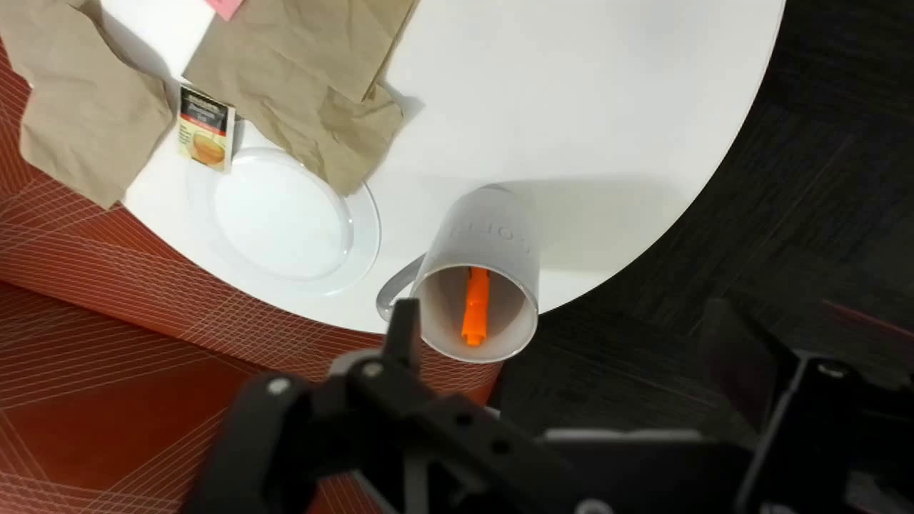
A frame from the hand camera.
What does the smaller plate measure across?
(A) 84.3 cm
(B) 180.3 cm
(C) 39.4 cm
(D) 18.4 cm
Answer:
D
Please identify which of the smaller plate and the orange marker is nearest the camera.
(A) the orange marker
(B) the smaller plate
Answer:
A
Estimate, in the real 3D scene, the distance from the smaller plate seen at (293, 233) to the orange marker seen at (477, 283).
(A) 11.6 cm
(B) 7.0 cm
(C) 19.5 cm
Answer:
C
